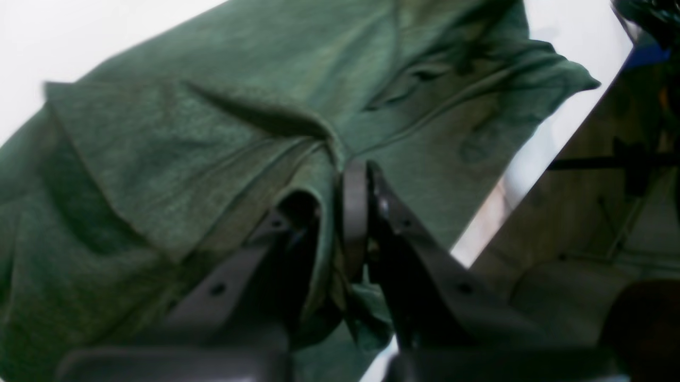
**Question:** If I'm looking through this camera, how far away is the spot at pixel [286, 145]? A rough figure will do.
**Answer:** Approximately 13 cm

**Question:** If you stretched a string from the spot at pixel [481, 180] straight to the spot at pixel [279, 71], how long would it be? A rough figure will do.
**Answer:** Approximately 18 cm

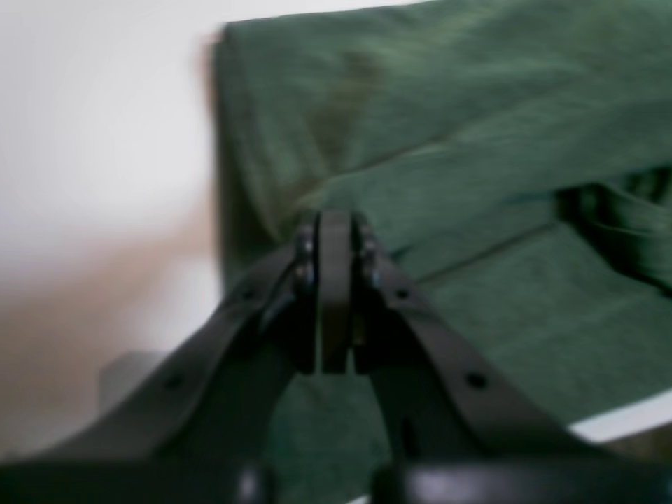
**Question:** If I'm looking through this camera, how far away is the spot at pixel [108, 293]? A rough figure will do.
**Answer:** Approximately 18 cm

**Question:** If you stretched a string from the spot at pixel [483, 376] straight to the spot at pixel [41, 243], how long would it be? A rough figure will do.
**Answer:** Approximately 20 cm

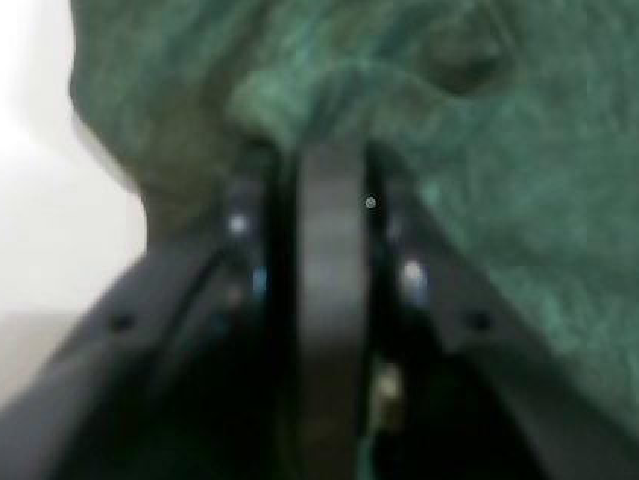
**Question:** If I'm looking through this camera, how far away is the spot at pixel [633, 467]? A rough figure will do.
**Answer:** Approximately 7 cm

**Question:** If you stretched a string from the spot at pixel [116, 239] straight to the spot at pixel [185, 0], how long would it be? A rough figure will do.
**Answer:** Approximately 4 cm

